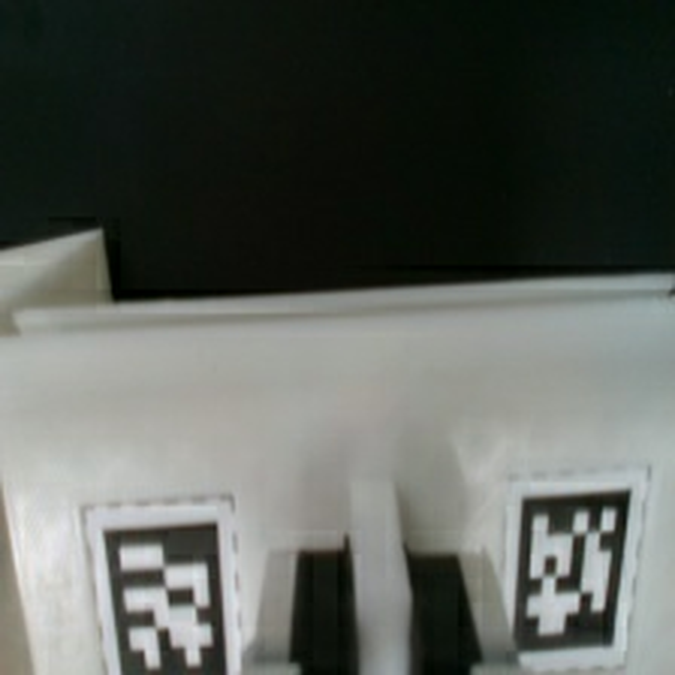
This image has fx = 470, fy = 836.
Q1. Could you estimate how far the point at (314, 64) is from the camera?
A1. 12.7 cm.

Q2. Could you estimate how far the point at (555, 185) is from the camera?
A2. 13.5 cm.

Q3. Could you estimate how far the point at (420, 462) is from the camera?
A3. 11.6 cm.

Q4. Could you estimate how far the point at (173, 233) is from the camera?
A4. 13.2 cm.

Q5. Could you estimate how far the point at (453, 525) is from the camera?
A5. 12.0 cm.

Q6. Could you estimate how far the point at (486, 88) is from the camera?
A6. 13.0 cm.

